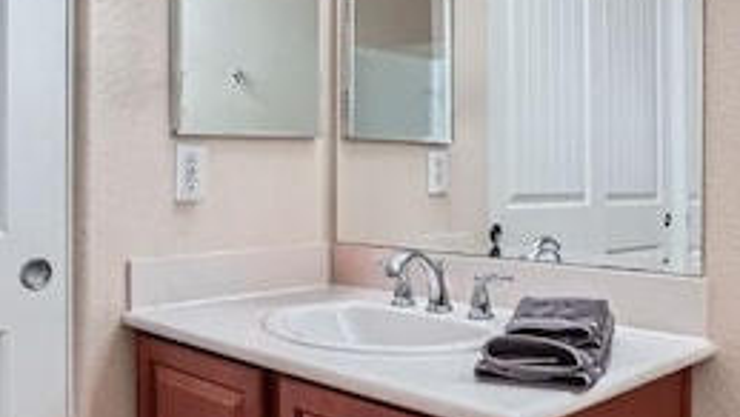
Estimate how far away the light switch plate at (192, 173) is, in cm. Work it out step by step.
Opposite edges: (191, 144), (188, 204)
Physical size ≈ 13.0 cm
Size in the image = √((191 − 188)² + (204 − 144)²) = 60 px
Focal length ≈ 810 px
Depth = focal length × physical size ÷ size in the image = 810 × 13.0 ÷ 60 = 175.5 cm
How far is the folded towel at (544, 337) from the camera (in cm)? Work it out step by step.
Opposite edges: (483, 344), (613, 344)
Physical size ≈ 18.5 cm
Size in the image = 613 − 483 = 130 px
Depth = focal length × physical size ÷ size in the image = 810 × 18.5 ÷ 130 = 115.3 cm
